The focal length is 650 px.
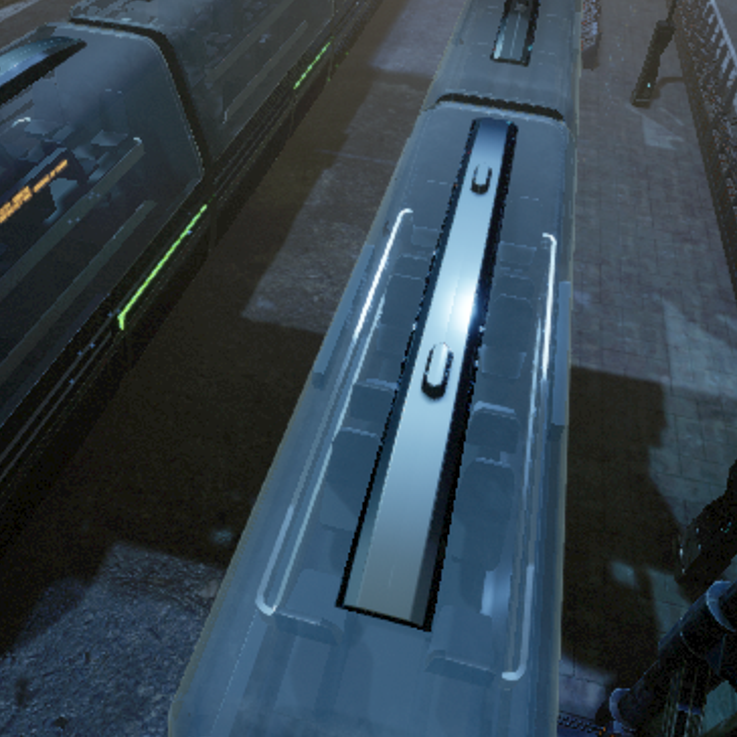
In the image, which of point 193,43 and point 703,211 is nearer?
point 193,43

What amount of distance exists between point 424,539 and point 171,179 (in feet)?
33.0

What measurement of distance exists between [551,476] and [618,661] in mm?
2655

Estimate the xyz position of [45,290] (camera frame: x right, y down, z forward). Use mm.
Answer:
(-5437, -1407, 11110)

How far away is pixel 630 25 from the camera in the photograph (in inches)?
890

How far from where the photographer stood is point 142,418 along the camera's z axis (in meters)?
12.5

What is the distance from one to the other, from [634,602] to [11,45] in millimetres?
22862

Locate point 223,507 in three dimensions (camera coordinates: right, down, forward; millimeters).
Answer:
(-2391, 2197, 11450)

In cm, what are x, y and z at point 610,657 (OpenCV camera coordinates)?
(319, 366, 903)

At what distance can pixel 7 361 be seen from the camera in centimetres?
866

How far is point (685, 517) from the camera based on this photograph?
33.6 feet

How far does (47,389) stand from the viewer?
9.35 metres

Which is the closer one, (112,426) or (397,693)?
(397,693)

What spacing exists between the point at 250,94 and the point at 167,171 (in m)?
3.06

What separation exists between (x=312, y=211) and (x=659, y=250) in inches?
336

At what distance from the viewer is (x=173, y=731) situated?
9498 mm

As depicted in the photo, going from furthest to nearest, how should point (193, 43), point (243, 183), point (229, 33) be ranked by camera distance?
point (243, 183) → point (229, 33) → point (193, 43)

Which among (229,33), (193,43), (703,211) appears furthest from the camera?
(703,211)

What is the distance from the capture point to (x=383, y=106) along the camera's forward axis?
2020 cm

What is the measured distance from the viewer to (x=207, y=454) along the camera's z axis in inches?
475

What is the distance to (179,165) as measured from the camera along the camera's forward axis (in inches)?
469

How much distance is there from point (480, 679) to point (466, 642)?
1.23ft
